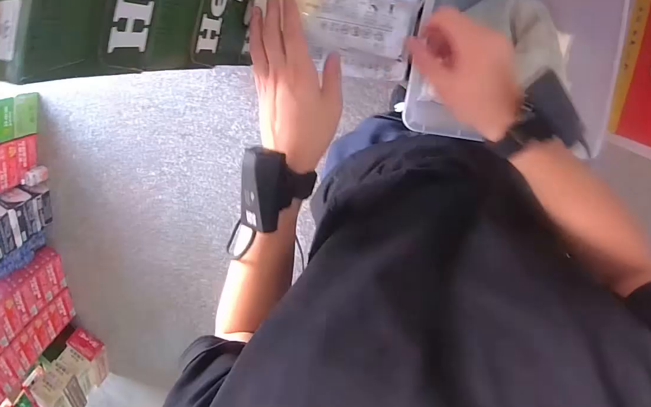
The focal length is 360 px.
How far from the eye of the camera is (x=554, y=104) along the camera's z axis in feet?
0.824

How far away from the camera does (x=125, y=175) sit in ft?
5.930

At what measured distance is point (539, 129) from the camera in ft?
0.861

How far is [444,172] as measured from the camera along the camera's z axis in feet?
1.289

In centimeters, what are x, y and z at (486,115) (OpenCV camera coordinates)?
(14.6, -8.1, 30.2)

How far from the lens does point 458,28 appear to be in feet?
0.919

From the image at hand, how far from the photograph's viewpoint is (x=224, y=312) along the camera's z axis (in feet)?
1.270

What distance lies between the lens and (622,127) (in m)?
1.027

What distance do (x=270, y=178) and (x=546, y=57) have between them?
383mm

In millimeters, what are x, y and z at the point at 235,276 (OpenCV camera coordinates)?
(-100, 79, 381)

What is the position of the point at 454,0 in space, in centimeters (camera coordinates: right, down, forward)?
(18.4, -31.1, 46.7)

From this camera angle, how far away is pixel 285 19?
0.315 meters

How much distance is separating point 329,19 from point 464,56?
15.9cm

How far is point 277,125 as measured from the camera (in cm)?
32.7

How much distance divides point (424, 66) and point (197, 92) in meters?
1.478

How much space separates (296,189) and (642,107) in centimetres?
137.8
